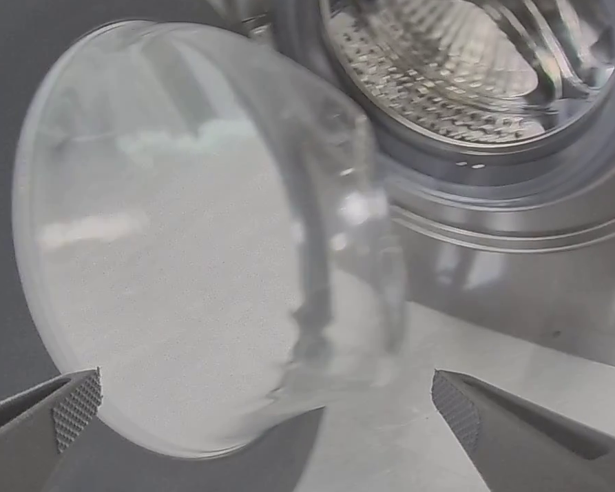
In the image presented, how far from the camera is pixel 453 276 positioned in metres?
0.49

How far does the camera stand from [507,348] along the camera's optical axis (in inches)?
21.37

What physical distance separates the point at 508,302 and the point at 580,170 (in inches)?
9.78

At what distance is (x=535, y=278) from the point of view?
1.291 ft

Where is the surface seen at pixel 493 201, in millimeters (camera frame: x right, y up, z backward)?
(186, 40, -341)

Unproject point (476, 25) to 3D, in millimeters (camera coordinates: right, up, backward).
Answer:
(269, 325, -465)

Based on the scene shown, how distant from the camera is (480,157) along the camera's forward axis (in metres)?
0.38

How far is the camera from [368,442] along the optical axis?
54.5 cm

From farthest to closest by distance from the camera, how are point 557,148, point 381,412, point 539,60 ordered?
1. point 381,412
2. point 539,60
3. point 557,148

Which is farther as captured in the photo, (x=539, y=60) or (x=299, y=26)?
(x=539, y=60)

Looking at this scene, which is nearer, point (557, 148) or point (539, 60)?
point (557, 148)

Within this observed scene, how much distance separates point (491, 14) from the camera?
17.20 inches

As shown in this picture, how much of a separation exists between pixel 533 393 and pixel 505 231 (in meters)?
0.29

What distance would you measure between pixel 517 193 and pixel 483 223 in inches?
2.59

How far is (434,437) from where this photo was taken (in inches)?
20.18

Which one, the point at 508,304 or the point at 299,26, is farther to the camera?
the point at 508,304

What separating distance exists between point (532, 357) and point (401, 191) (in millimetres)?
355

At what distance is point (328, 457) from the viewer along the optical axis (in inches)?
21.74

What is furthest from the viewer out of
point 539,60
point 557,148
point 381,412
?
point 381,412

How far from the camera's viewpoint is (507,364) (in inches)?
20.87

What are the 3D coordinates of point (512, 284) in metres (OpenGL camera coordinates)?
(0.256, -0.053, -0.428)

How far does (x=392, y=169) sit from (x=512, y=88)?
291 millimetres

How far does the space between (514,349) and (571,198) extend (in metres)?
0.34
